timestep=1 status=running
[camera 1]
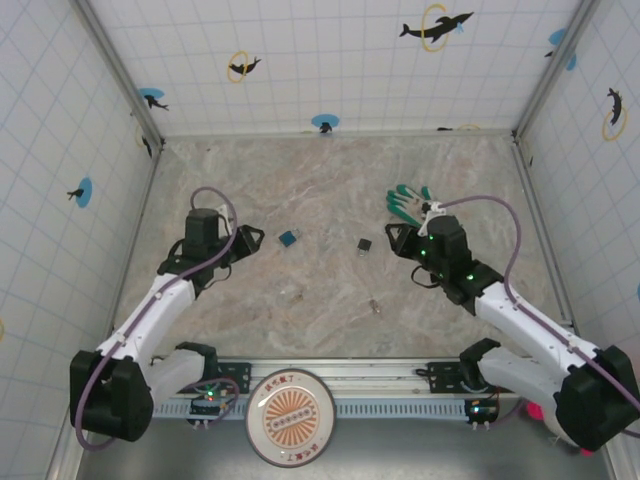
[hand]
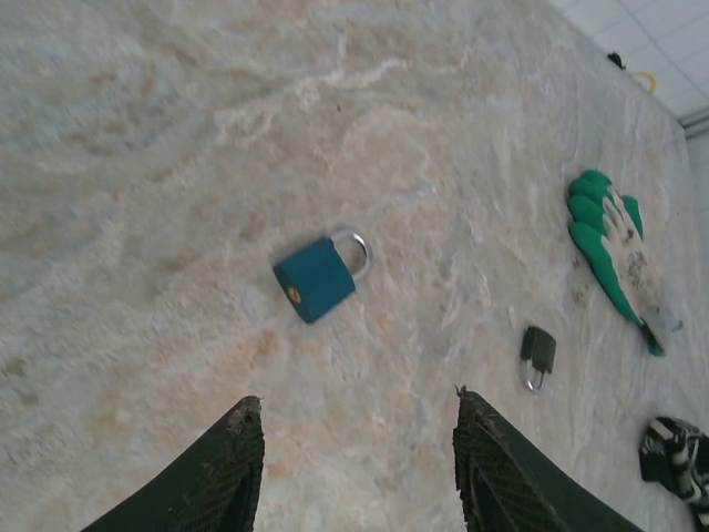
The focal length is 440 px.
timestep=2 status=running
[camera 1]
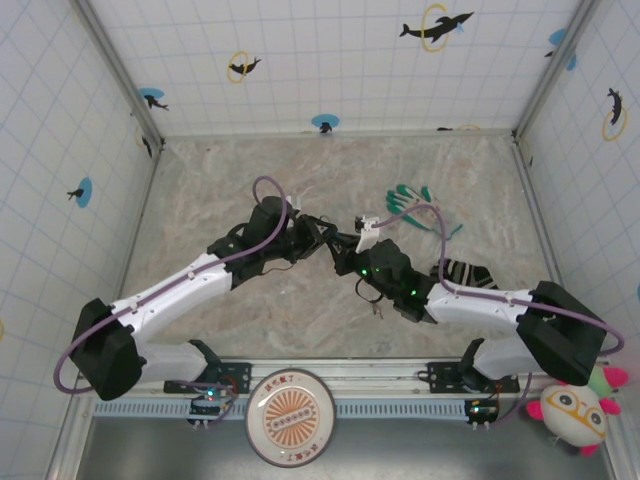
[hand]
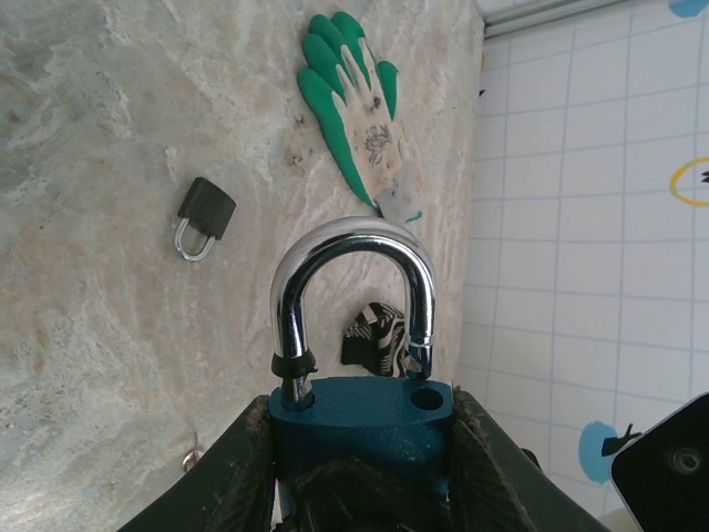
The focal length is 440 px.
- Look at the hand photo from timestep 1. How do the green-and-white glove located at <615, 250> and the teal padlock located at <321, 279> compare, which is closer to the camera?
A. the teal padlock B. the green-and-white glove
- A.
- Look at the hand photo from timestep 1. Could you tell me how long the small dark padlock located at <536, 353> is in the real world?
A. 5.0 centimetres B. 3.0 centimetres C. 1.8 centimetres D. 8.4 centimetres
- A.
